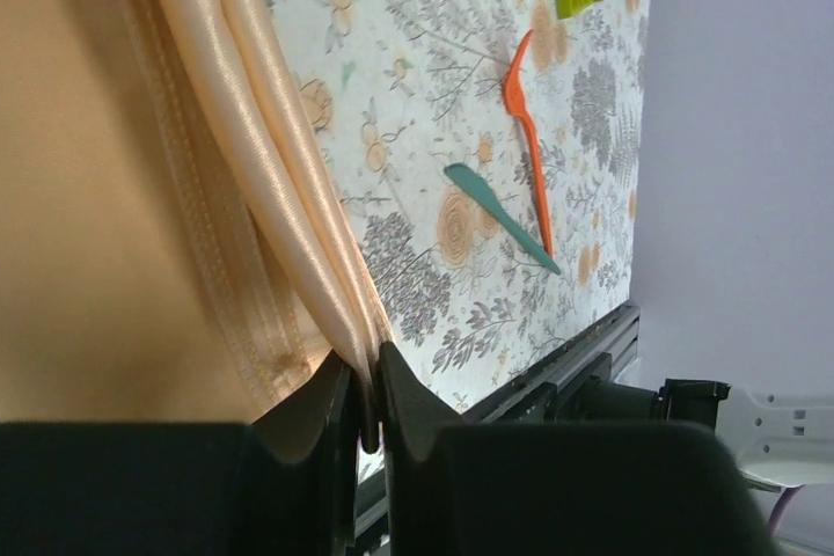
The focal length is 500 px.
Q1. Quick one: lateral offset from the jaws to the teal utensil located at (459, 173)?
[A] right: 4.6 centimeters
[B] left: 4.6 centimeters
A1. A

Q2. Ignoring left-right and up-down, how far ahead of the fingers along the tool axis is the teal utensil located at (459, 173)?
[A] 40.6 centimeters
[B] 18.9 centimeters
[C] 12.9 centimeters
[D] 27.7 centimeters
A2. C

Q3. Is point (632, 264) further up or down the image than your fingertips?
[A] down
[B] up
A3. B

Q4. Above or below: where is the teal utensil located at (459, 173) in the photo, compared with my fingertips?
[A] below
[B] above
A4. B

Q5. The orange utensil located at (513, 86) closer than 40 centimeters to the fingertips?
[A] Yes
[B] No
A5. A

